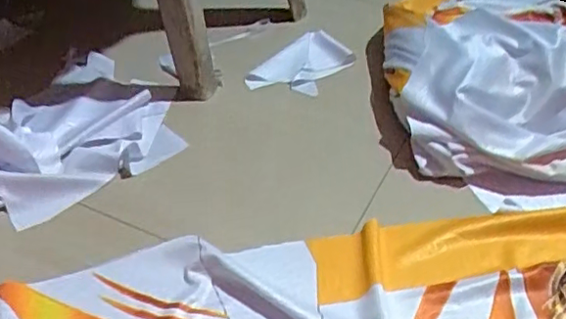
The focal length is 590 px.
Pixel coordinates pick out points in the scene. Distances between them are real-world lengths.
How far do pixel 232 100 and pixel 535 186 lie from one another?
0.399m

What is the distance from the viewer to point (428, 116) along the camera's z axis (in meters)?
0.688

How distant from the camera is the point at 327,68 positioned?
87.9 centimetres

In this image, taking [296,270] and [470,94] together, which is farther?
[470,94]

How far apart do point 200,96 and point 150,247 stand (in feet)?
0.925

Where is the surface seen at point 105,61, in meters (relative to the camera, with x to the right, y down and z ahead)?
(-0.243, -0.135, 0.804)

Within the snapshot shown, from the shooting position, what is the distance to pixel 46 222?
24.75 inches

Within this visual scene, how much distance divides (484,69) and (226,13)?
54.1 cm

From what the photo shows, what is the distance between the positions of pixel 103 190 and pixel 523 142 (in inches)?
18.66

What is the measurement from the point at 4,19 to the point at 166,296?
56.7 centimetres

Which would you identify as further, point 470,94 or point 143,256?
point 470,94

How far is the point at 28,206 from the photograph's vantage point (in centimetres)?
63.1

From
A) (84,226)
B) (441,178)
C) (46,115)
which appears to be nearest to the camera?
(84,226)

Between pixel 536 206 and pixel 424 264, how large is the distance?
153 mm

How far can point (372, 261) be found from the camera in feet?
1.873

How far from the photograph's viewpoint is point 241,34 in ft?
3.114

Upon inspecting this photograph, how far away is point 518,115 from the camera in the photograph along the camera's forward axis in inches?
27.89

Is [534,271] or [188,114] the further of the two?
[188,114]

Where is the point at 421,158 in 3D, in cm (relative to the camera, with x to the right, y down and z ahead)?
(16.2, -0.2, 68.9)

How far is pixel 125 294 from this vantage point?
1.820 feet

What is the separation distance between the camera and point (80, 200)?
2.121 feet

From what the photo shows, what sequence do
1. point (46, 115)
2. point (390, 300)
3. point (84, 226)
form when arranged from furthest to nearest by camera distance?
point (46, 115), point (84, 226), point (390, 300)

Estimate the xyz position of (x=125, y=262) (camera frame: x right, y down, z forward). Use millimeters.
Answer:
(-154, 102, 578)
